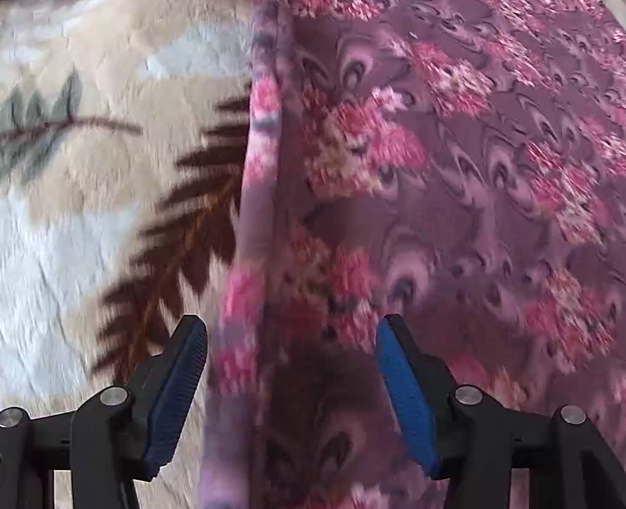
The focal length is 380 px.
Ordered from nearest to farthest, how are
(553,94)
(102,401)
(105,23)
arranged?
(102,401), (105,23), (553,94)

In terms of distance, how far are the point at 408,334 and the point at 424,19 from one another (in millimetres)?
168

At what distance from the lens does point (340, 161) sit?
138 millimetres

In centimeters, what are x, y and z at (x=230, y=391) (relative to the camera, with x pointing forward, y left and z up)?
(10.2, 2.3, -4.0)

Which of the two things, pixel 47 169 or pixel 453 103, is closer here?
pixel 47 169

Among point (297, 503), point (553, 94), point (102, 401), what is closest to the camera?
point (102, 401)

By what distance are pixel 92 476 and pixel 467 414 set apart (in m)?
0.075

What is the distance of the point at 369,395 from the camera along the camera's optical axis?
11.3cm

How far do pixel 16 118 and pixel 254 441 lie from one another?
0.160m

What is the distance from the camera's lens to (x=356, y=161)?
139 millimetres

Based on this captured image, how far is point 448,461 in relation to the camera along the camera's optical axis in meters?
0.065

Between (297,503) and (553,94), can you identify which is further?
(553,94)

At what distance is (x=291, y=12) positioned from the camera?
154 mm

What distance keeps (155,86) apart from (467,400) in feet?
0.502

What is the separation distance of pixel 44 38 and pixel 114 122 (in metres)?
0.080

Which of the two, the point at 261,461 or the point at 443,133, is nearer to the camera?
the point at 261,461

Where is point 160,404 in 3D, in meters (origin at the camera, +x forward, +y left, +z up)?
(0.074, 0.033, -0.034)

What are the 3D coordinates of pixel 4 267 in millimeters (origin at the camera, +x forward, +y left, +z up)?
(106, 115, -7)

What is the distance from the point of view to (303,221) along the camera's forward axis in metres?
0.127

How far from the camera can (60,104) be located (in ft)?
0.405

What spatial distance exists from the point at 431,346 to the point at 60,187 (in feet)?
0.476

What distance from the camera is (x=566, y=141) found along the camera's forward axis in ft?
0.540

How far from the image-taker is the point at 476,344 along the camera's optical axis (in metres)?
0.124
